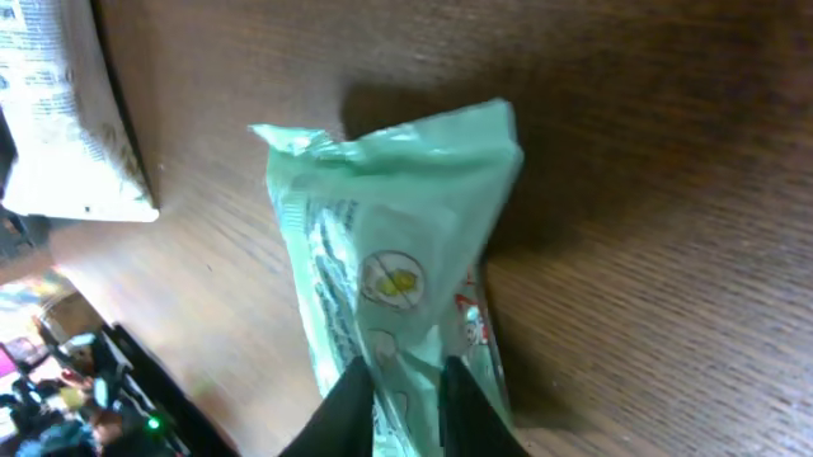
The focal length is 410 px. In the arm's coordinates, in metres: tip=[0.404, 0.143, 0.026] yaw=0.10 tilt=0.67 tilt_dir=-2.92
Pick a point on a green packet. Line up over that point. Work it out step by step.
Green packet: at (388, 198)
Where the gripper would land: (402, 378)
Offset right in the picture ≈ -0.013 m
Offset up in the picture ≈ 0.038 m
Picture right, in the arm's axes = (cos(yaw), sin(yaw)) = (cos(0.10), sin(0.10)) = (0.995, 0.100)
Picture up, in the arm's axes = (-sin(yaw), cos(yaw)) = (-0.100, 0.995)
Move = offset right × picture right + offset up × picture up = -0.013 × (0.995, 0.100) + 0.038 × (-0.100, 0.995) = (-0.017, 0.037) m
Target = tip + move = (0.404, 0.143) + (-0.017, 0.037) = (0.387, 0.180) m
Length of the move = √((-0.017)² + 0.037²) = 0.041 m
Lined up before the move (within 0.02 m)? 0.041 ≥ 0.02, so no
